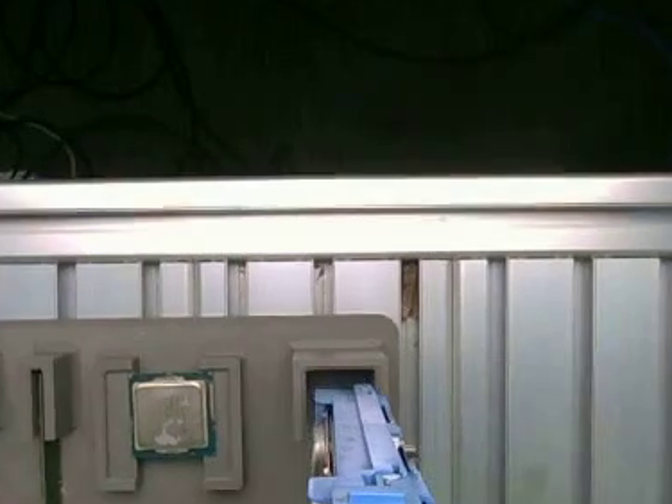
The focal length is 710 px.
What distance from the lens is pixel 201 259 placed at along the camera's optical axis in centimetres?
32.4

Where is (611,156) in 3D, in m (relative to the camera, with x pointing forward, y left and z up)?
(1.168, -0.444, 0.152)

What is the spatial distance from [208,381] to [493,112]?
95.8 cm

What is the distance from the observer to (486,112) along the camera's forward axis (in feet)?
3.828

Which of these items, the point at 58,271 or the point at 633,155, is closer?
the point at 58,271

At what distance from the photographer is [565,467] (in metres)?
0.327

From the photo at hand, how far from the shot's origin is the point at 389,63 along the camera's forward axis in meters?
1.165

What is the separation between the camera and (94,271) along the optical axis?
323mm

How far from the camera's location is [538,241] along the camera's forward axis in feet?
1.078

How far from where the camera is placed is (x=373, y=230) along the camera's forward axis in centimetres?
32.7

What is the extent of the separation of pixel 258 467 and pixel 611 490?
0.164 meters

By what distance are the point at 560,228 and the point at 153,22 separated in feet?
3.274

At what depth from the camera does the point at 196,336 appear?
31.4 cm

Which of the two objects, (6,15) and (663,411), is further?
(6,15)

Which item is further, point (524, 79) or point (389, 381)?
point (524, 79)

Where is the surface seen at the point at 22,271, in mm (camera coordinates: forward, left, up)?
(321, 145, -9)

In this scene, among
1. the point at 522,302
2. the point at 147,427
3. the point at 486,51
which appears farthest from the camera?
the point at 486,51

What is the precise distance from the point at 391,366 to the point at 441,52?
935 millimetres

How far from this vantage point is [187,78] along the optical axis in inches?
45.90

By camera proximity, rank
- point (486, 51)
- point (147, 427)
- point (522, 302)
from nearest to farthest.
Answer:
1. point (147, 427)
2. point (522, 302)
3. point (486, 51)

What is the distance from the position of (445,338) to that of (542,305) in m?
0.047

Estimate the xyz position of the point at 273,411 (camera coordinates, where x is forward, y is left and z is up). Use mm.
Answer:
(314, 28, -72)

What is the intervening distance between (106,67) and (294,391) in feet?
3.287
